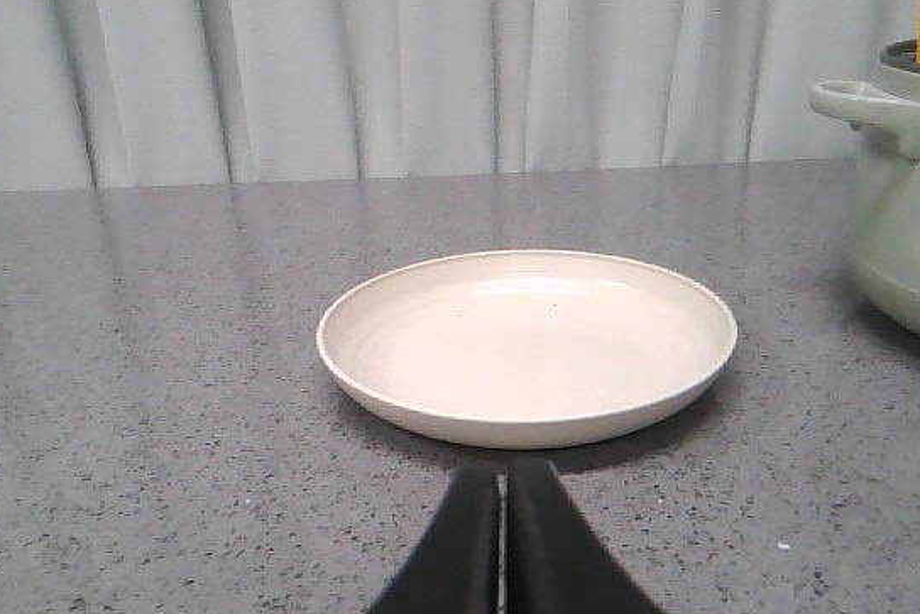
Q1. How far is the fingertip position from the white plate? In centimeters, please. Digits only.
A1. 29

